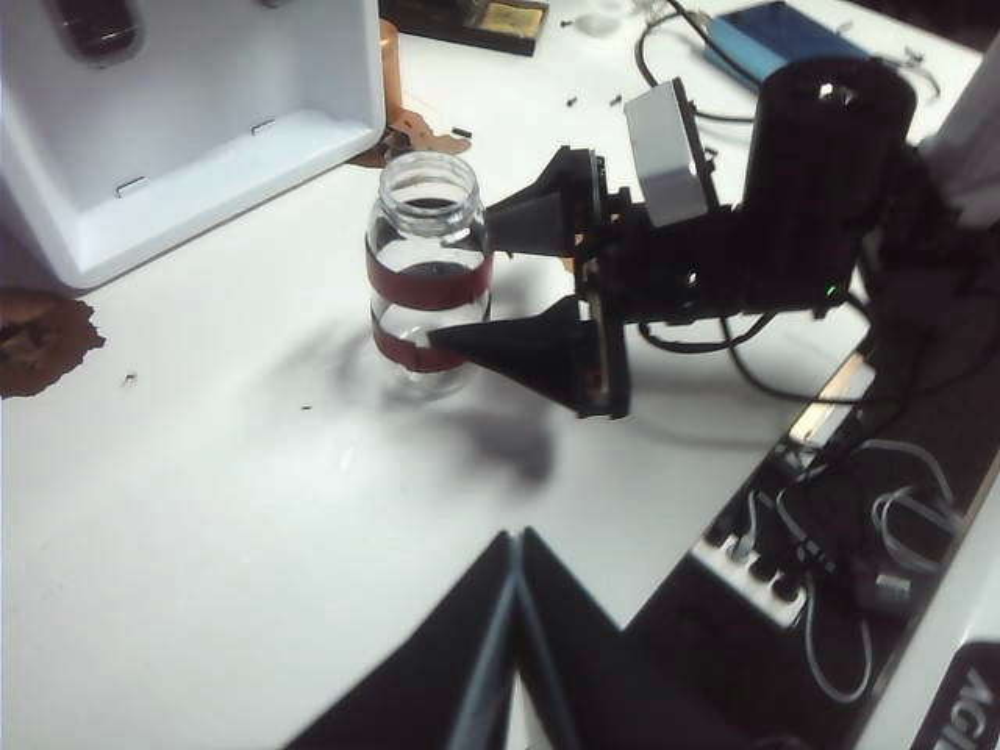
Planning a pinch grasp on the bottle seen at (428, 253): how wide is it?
Something like 5.9 centimeters.
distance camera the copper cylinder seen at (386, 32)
Somewhere near 52.8 centimeters.
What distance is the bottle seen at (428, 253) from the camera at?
I'd say 32.4 centimeters.
